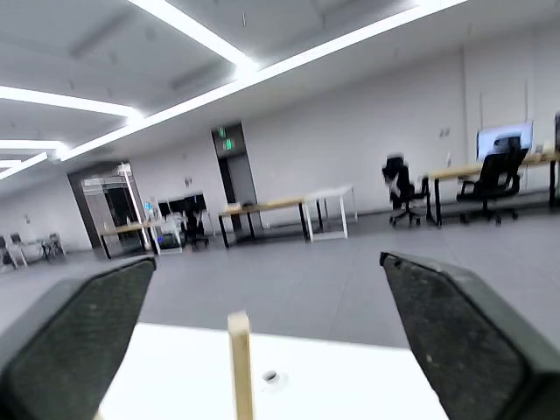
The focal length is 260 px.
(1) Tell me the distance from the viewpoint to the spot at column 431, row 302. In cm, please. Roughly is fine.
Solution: 7 cm
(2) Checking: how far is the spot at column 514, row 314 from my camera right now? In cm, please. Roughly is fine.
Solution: 6 cm
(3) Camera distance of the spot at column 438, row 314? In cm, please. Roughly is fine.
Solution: 7 cm
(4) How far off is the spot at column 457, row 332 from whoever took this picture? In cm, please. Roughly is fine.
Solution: 6 cm
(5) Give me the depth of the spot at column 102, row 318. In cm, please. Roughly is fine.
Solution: 7 cm
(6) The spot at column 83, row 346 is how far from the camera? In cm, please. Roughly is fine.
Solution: 6 cm
